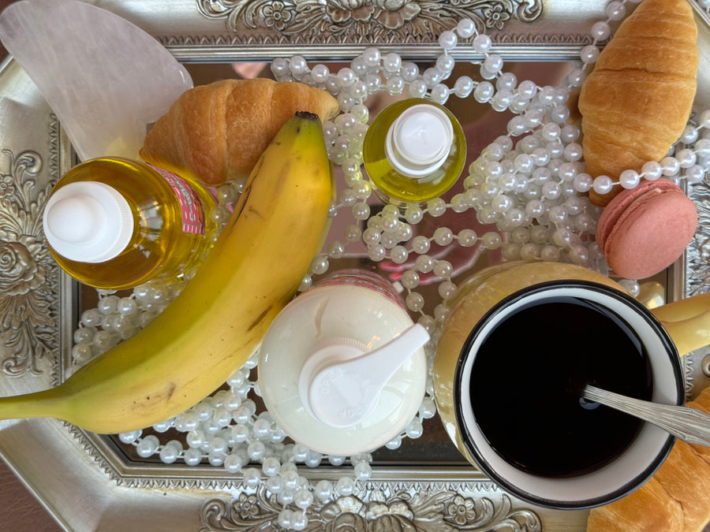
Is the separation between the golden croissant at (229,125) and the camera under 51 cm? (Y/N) Y
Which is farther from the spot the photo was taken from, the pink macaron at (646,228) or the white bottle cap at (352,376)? The pink macaron
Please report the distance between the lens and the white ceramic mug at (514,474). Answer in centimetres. Roughly 23.5 cm
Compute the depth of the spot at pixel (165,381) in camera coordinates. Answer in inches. Roughly 10.6 in
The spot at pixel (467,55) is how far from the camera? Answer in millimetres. Roughly 336 mm
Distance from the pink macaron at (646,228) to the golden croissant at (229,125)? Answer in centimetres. Roughly 19.4 cm
